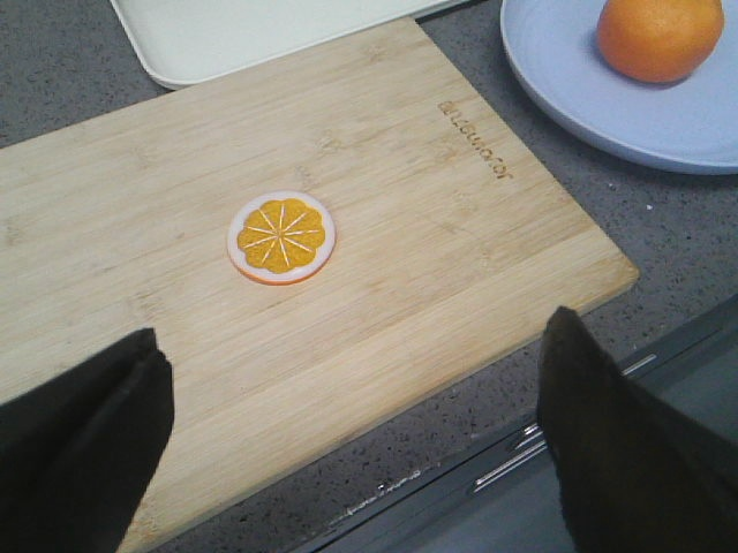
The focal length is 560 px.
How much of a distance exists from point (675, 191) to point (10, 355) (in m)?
0.37

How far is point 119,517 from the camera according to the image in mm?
87

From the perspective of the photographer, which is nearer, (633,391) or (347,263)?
(633,391)

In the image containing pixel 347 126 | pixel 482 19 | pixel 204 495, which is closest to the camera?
pixel 204 495

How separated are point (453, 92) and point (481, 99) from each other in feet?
0.06

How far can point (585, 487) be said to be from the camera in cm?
8.9

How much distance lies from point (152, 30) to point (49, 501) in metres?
0.41

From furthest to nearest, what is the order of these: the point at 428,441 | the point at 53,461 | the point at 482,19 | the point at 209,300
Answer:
the point at 482,19, the point at 209,300, the point at 428,441, the point at 53,461

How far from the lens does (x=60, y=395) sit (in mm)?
77

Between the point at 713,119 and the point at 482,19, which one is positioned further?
the point at 482,19

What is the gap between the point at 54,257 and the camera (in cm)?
29.6

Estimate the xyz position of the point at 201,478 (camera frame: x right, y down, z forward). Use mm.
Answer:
(-72, 97, 241)

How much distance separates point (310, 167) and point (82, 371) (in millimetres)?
262

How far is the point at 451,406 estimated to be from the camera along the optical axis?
270 mm

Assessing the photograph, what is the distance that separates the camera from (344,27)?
0.42 m

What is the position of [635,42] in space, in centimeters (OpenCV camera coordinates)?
(16.6, -13.0, 35.5)

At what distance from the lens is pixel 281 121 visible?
35.6 centimetres

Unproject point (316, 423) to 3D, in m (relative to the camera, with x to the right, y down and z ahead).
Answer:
(-0.024, 0.078, 0.255)

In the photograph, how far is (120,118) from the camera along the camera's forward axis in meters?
0.35

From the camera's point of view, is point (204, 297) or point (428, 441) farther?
point (204, 297)

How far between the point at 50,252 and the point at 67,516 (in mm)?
260

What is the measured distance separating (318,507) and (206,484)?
0.05 meters

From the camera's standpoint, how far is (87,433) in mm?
77
